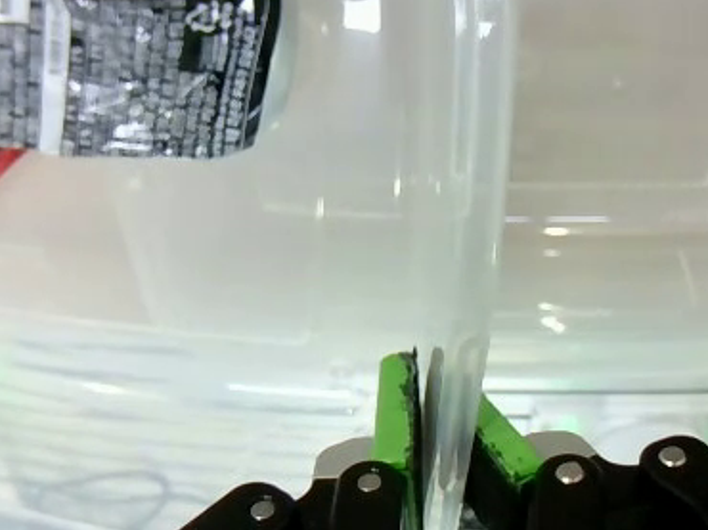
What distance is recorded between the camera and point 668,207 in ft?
1.150

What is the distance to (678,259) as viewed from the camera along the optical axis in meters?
0.351

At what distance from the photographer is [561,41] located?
315 millimetres

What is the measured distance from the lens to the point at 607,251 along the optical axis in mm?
361

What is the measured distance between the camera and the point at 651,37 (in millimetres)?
307

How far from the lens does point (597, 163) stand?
34.3 cm

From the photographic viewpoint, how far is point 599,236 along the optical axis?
0.362 metres

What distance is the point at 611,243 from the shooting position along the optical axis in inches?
14.24
